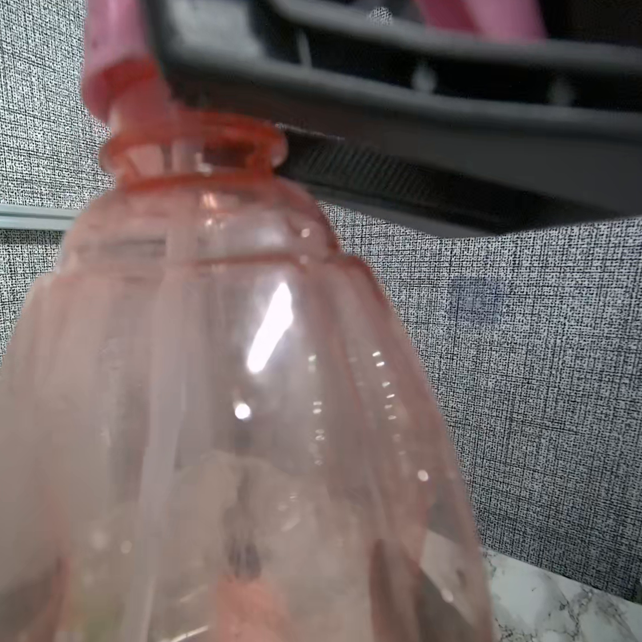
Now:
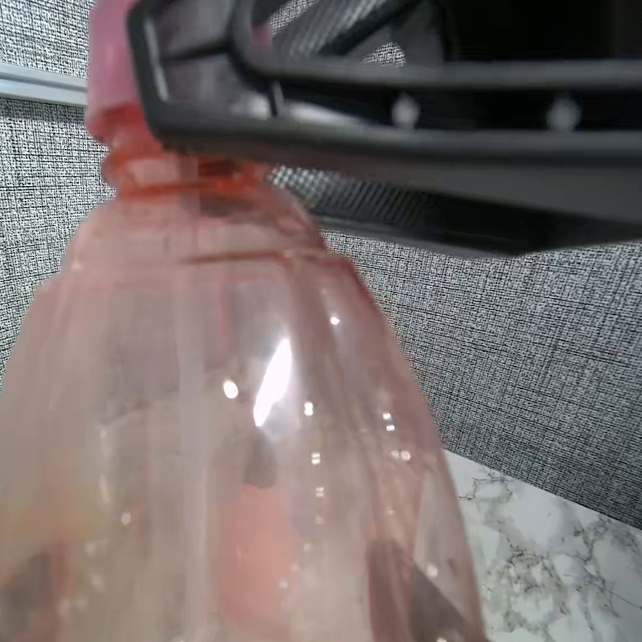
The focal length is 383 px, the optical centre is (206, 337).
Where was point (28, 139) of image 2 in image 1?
[24, 260]
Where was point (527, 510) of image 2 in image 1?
[512, 586]
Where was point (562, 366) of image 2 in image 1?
[520, 437]
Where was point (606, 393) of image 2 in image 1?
[564, 461]
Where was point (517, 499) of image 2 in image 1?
[501, 575]
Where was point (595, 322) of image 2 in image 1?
[540, 394]
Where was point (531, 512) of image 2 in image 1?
[516, 588]
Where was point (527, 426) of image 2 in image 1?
[502, 497]
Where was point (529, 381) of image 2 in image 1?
[494, 452]
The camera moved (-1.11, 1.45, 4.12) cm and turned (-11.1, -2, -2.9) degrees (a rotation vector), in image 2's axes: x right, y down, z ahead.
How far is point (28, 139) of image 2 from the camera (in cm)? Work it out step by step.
Match in image 1: (24, 260)
Lens distortion: small, but non-square pixels can throw off triangulation
Depth ~ 49.2 cm
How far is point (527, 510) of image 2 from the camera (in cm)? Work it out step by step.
Match in image 1: (512, 586)
Lens distortion: small, but non-square pixels can throw off triangulation
Depth ~ 49.1 cm
